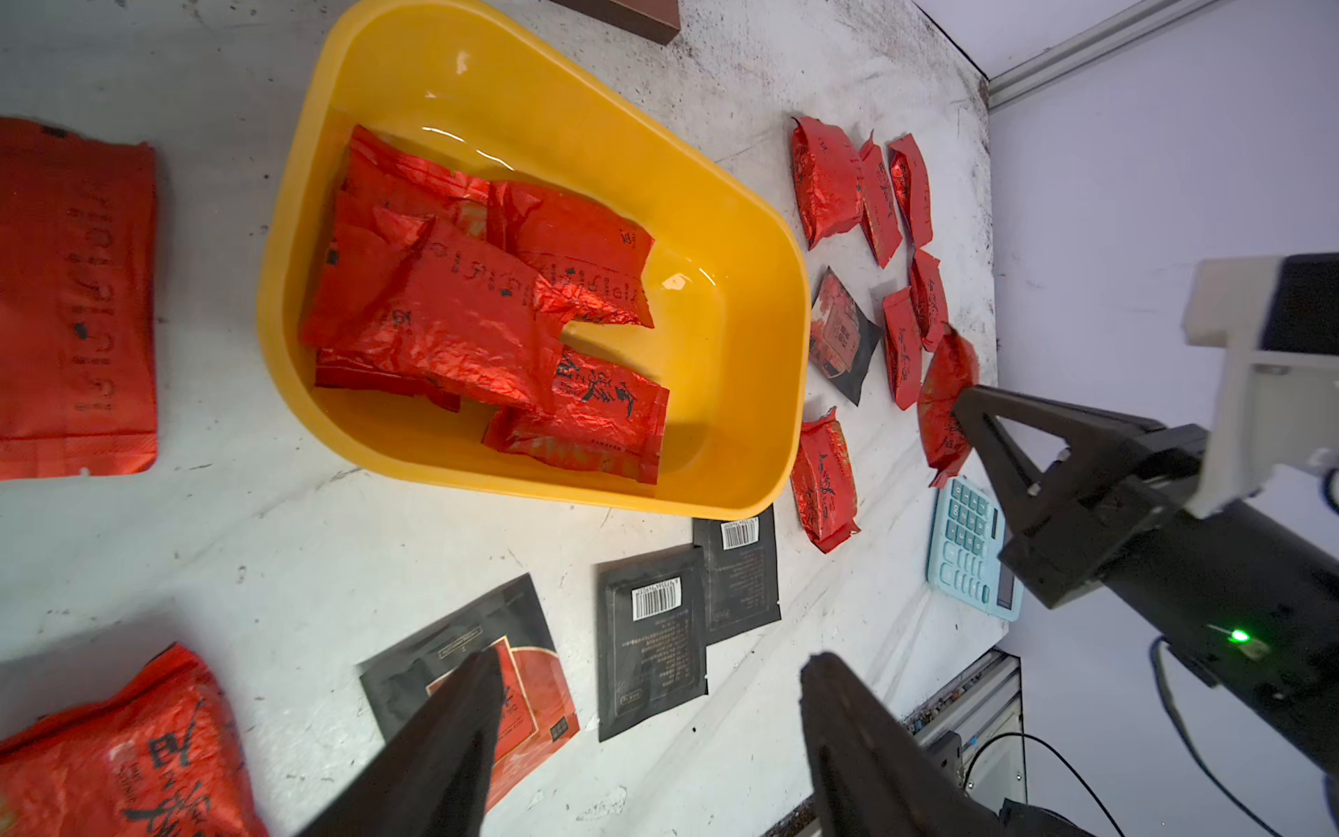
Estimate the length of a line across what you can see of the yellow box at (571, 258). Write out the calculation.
Actual span ≈ 24.9 cm
Edges: (274, 216), (808, 293)
Apparent span = √((808 - 274)² + (293 - 216)²) = 540 px
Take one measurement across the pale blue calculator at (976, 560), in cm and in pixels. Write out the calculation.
Actual span ≈ 12.0 cm
Edges: (971, 604), (984, 492)
Apparent span = √((984 - 971)² + (604 - 492)²) = 113 px
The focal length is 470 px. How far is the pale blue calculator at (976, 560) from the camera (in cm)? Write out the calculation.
Depth = focal length · actual span / apparent span = 470 · 12.0 / 113 = 49.9 cm
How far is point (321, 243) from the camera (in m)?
0.172
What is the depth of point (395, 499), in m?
0.208
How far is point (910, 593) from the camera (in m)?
0.479
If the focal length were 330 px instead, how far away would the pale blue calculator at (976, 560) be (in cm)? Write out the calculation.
Depth = focal length · actual span / apparent span = 330 · 12.0 / 113 = 35.0 cm
